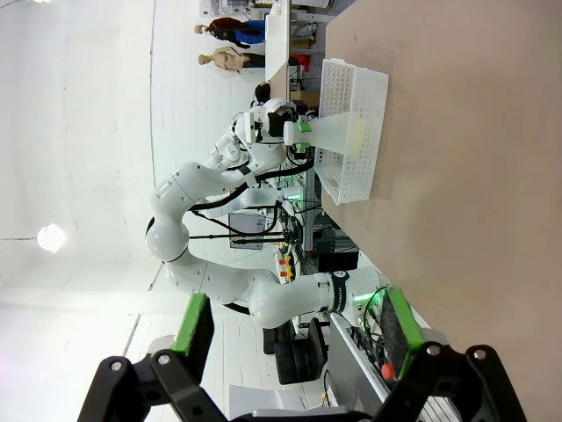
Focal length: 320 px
Give me the range from the camera to the spot at (x=82, y=94).
=> 12.2 ft
The spot at (x=79, y=29) — depth?
=> 11.1 ft
Let me know whether the spot at (x=424, y=291) is farther from the camera than 1.2 ft. Yes or no?
=> yes
Now determine: the spot at (x=234, y=340) or the spot at (x=241, y=69), which is farther from the camera?
=> the spot at (x=241, y=69)
How far is the spot at (x=82, y=94) from the spot at (x=424, y=291)?
=> 16.0 ft
The spot at (x=310, y=396) — depth?
=> 8.0 ft
i need the depth for the spot at (x=66, y=149)
=> 12.8 ft
